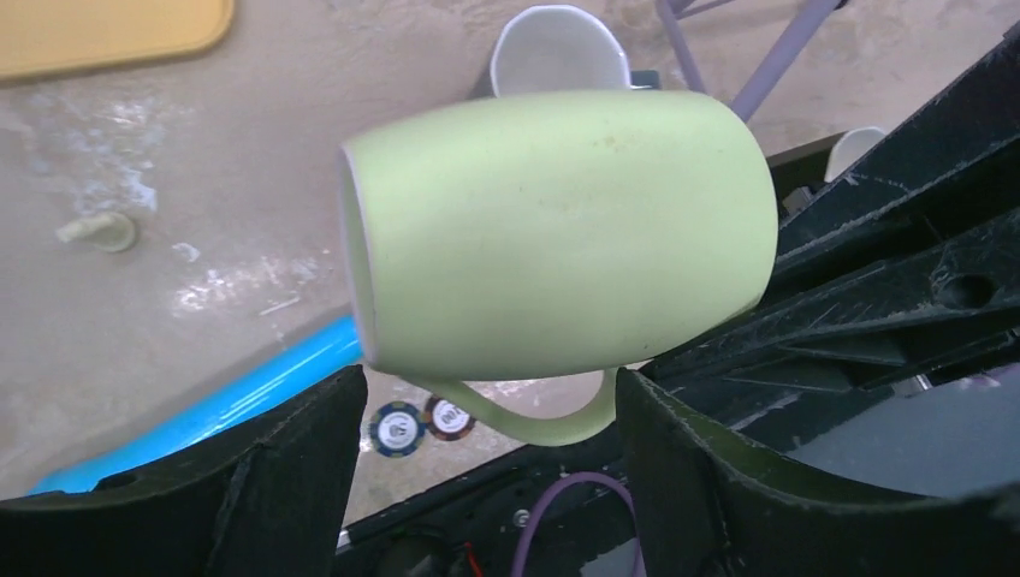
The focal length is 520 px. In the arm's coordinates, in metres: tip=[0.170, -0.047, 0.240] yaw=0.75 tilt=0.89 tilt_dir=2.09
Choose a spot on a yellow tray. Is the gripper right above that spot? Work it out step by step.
Yellow tray: at (61, 35)
Where the gripper would land: (415, 331)
Offset right in the image ≈ -0.208 m
Offset up in the image ≈ 0.176 m
Image right, in the arm's axes = (cos(yaw), sin(yaw)) = (cos(0.75), sin(0.75)) = (0.732, 0.682)
Image up, in the arm's axes = (-sin(yaw), cos(yaw)) = (-0.682, 0.732)
Move = offset right × image right + offset up × image up = -0.208 × (0.732, 0.682) + 0.176 × (-0.682, 0.732) = (-0.272, -0.013) m
Goal = tip + move = (0.170, -0.047) + (-0.272, -0.013) = (-0.102, -0.060) m
Distance to move = √((-0.272)² + (-0.013)²) = 0.272 m
Lined up (within 0.02 m)? 0.272 ≥ 0.02, so no
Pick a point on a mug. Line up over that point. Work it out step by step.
Mug: at (561, 221)
Where the gripper would land: (415, 331)
Offset right in the image ≈ 0.006 m
Offset up in the image ≈ 0.038 m
Image right, in the arm's axes = (cos(yaw), sin(yaw)) = (cos(0.75), sin(0.75)) = (0.732, 0.682)
Image up, in the arm's axes = (-sin(yaw), cos(yaw)) = (-0.682, 0.732)
Move = offset right × image right + offset up × image up = 0.006 × (0.732, 0.682) + 0.038 × (-0.682, 0.732) = (-0.022, 0.032) m
Goal = tip + move = (0.170, -0.047) + (-0.022, 0.032) = (0.148, -0.015) m
Distance to move = √((-0.022)² + 0.032²) = 0.039 m
Already lined up (within 0.02 m)? 0.039 ≥ 0.02, so no
